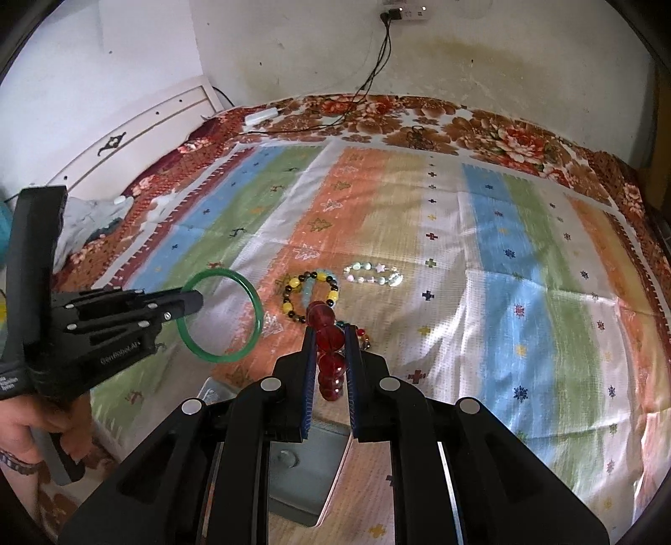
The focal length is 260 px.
the point at (427, 391) or the point at (475, 102) nearer to camera
Of the point at (475, 102) and the point at (427, 391), the one nearer the lens is the point at (427, 391).
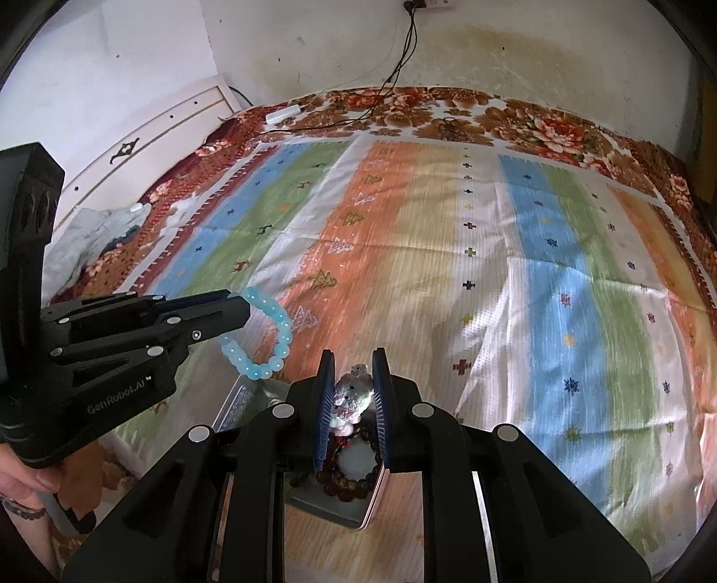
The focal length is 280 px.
the point at (432, 107) or the point at (408, 527) nearer to camera
Of the point at (408, 527) and the point at (432, 107), the one nearer the lens is the point at (408, 527).
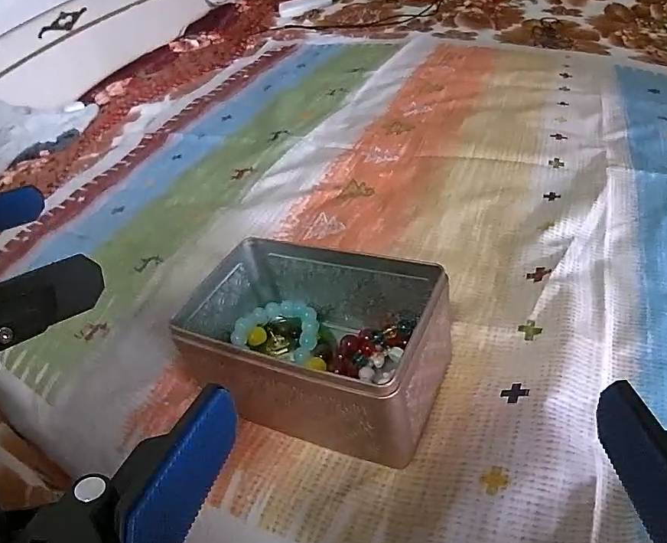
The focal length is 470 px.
the point at (387, 49) or the point at (366, 134) nearer to camera
Of the point at (366, 134) and the point at (387, 49), the one nearer the lens is the point at (366, 134).
